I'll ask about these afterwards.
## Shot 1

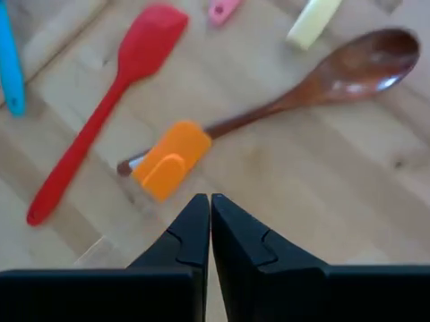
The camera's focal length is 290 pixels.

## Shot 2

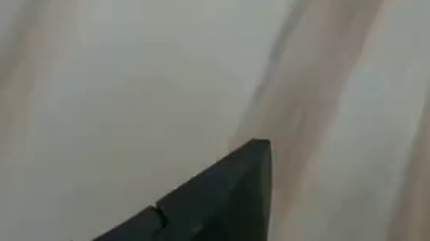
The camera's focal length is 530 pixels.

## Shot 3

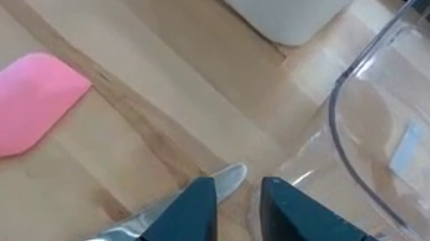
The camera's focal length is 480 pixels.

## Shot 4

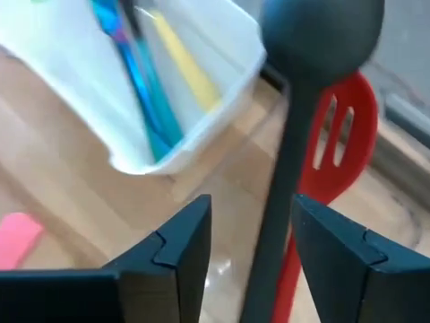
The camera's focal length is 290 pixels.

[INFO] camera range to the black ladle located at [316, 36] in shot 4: 152 mm
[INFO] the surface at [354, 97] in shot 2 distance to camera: 132 mm
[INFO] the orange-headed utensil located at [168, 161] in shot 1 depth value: 210 mm
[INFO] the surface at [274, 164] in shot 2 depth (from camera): 131 mm
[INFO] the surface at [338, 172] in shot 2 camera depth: 132 mm
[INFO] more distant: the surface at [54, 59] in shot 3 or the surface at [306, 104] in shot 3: the surface at [306, 104] in shot 3
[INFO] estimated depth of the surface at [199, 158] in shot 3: 257 mm
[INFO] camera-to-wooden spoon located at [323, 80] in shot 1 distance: 213 mm
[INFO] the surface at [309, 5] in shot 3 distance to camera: 275 mm
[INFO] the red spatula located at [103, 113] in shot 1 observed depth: 227 mm
